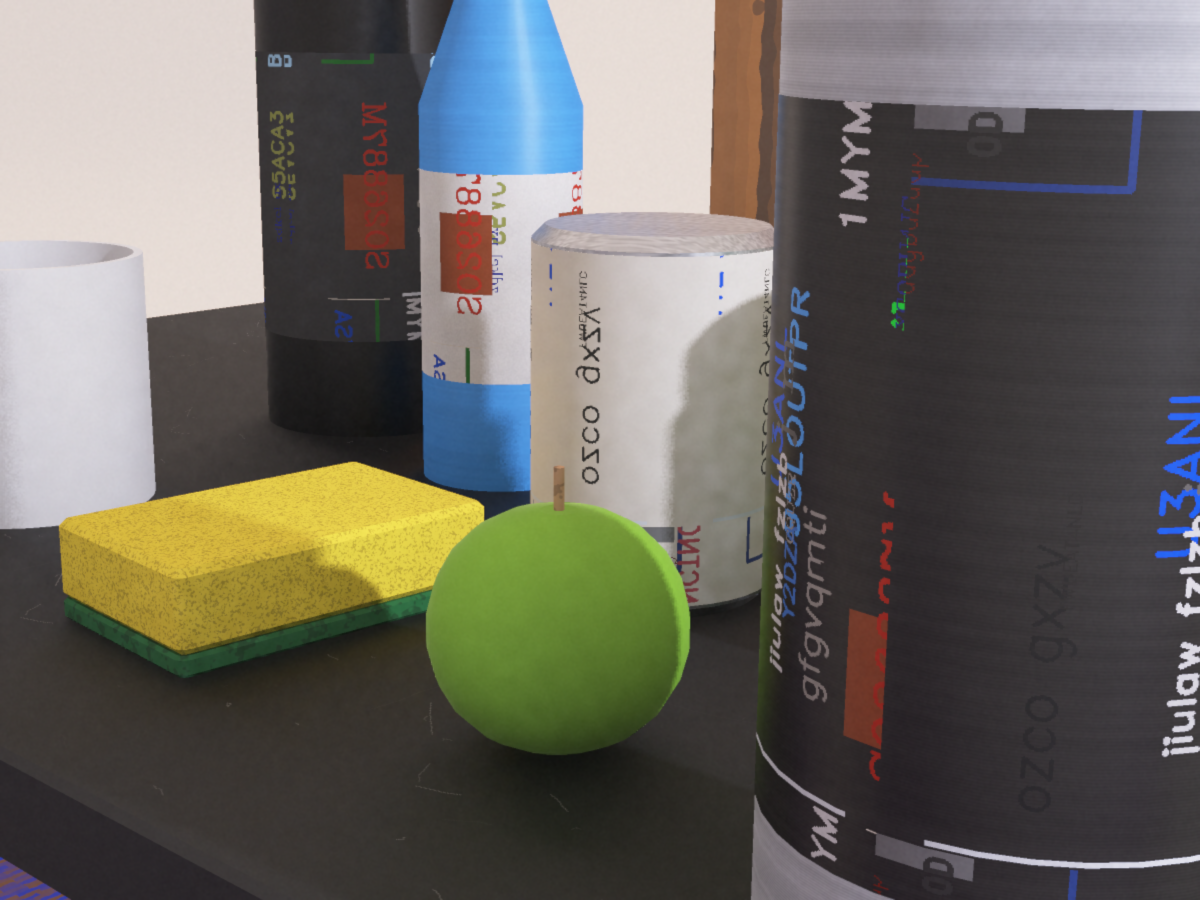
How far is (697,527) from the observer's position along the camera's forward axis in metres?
0.481

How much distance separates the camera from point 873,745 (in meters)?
0.249

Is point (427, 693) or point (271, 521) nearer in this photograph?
point (427, 693)

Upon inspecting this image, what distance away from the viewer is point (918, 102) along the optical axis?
226 millimetres

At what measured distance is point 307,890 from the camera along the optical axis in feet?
1.094

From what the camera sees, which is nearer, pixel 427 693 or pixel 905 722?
pixel 905 722

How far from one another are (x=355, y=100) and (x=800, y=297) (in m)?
0.456

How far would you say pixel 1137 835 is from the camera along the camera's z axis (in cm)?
23.9

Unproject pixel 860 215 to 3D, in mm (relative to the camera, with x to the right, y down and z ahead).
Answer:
(36, -32, 235)

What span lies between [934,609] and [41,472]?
40.6 cm

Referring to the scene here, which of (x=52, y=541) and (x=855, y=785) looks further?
(x=52, y=541)

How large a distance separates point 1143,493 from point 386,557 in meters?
0.286

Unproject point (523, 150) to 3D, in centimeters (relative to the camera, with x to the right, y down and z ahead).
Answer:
(-2.7, -10.5, 59.6)

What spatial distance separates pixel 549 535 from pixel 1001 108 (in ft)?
0.601

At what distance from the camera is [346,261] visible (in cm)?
68.8

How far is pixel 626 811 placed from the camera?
36.9cm

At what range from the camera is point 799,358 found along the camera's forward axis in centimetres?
25.2
